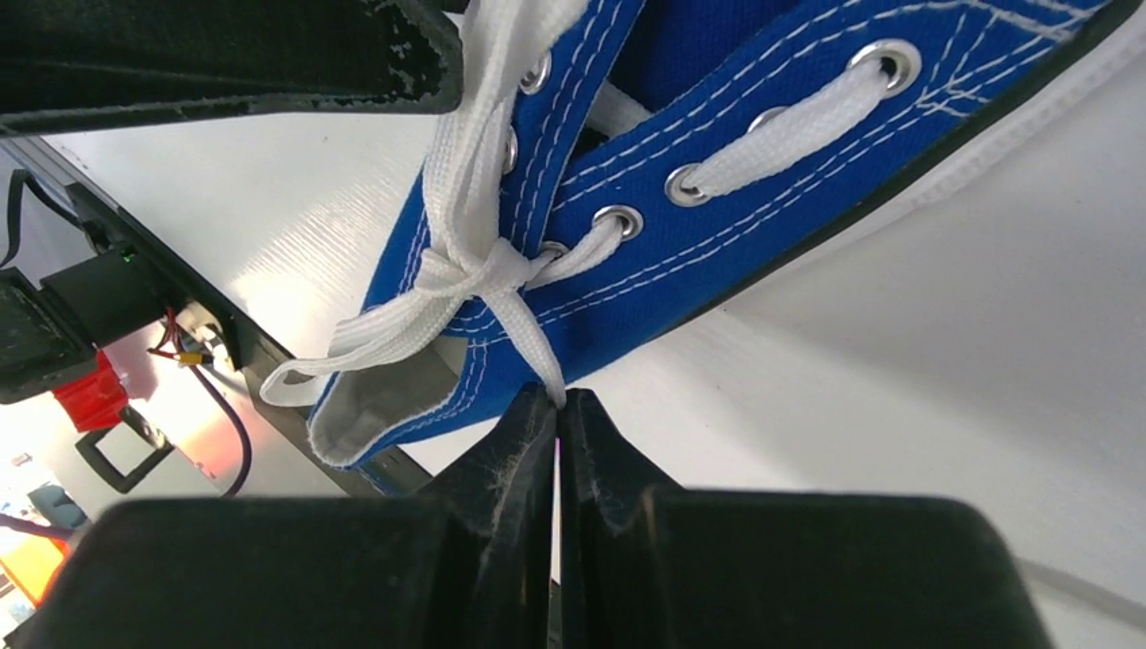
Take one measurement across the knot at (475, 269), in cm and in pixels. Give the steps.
Real size ≈ 2.4 cm
Opposite edges: (417, 278), (532, 262)
Apparent size = √((532 - 417)² + (278 - 262)²) = 116 px
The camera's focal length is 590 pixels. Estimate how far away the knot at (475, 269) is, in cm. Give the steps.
Distance = focal length × real size / apparent size = 590 × 2.4 / 116 = 12.2 cm
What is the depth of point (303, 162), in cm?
26.0
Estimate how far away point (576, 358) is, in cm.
15.0
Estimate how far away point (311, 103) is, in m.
0.10
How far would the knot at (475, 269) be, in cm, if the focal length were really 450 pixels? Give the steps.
Distance = focal length × real size / apparent size = 450 × 2.4 / 116 = 9.3 cm
